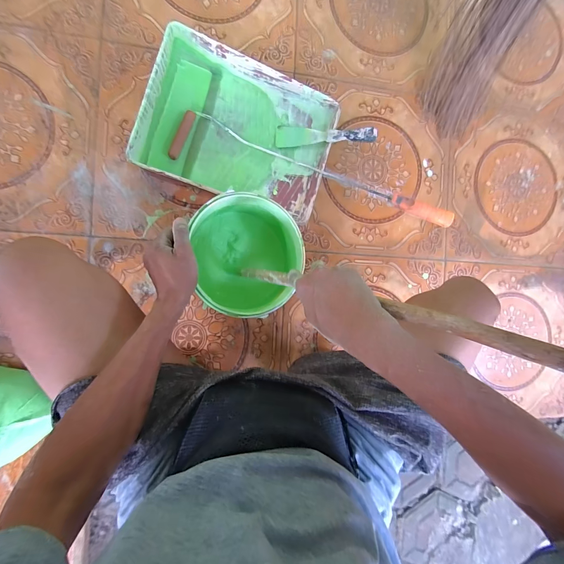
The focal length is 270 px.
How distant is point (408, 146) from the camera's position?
2.182 ft

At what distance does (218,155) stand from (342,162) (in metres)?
0.287

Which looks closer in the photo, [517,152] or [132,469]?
[132,469]

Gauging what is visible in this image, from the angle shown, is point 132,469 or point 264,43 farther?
point 264,43

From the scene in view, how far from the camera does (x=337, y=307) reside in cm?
27.3

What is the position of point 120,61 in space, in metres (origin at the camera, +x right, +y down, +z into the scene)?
(-0.334, -0.456, 0.564)

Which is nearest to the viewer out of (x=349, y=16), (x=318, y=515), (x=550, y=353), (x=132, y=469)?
(x=550, y=353)

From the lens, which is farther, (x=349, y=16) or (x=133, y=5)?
(x=349, y=16)

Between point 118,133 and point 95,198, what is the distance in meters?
0.143

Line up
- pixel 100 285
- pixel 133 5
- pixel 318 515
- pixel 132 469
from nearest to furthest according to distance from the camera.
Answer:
pixel 318 515, pixel 132 469, pixel 100 285, pixel 133 5

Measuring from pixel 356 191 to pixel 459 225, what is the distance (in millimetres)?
281

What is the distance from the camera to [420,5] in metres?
0.674

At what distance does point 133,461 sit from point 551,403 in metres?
0.998

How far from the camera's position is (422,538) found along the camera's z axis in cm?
70.6

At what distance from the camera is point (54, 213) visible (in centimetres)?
54.1

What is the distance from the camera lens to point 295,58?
0.626 metres

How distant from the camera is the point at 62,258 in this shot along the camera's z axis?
13.20 inches

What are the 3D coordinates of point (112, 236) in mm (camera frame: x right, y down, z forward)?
(-348, -93, 559)

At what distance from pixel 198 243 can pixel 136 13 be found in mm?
525

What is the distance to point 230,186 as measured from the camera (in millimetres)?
573

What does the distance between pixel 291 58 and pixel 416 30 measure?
1.090 ft

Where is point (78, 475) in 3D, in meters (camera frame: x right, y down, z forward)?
(-0.190, 0.180, 0.254)

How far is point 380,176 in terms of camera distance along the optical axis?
0.657 meters
